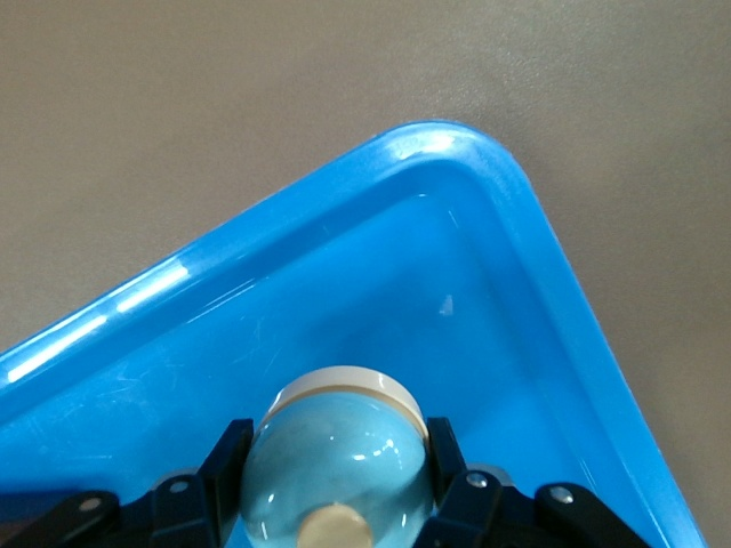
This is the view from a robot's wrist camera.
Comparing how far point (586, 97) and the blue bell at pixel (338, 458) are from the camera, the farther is point (586, 97).
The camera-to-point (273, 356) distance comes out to 19.0 cm.
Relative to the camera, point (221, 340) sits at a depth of 18.9 cm.
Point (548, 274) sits 15.4 cm from the camera.
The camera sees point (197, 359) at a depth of 19.1 cm.
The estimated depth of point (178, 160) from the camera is 18.1 cm.
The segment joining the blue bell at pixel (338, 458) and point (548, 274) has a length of 9.4 cm.
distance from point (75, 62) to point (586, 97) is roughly 20.5 cm
